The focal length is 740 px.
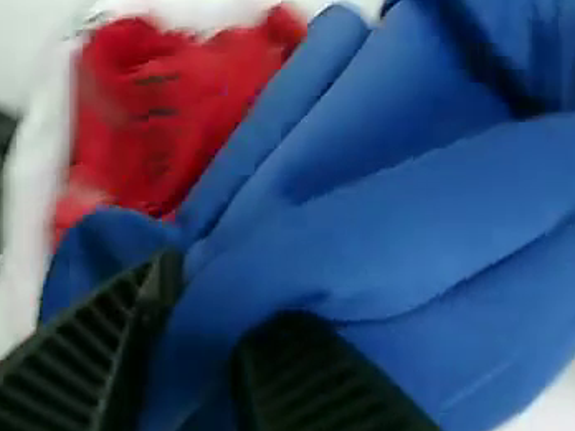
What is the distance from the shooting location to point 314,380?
106 millimetres

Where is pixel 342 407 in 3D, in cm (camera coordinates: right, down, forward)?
(0.7, 2.5, 10.0)

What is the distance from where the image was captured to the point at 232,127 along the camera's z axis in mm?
274

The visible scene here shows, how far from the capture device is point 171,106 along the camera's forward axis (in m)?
0.280

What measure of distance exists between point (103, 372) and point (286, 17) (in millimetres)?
212

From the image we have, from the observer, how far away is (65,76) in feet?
1.011

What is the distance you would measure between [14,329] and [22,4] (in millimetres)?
181

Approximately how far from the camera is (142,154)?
27.9 cm

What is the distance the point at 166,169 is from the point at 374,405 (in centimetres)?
18.7

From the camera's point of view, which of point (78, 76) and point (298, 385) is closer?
point (298, 385)

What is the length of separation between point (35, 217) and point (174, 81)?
78mm

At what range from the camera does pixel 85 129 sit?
0.290m

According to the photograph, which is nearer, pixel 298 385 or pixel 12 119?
pixel 298 385

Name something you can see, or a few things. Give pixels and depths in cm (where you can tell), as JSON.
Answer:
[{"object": "red shirt", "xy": [154, 111], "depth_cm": 28.0}, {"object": "blue shirt", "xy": [475, 190]}, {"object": "crumpled white shirt", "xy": [22, 225], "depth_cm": 29.2}]

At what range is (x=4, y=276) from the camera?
0.292 meters

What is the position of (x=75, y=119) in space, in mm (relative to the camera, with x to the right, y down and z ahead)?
(-86, -39, 295)

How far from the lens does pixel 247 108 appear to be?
0.276m
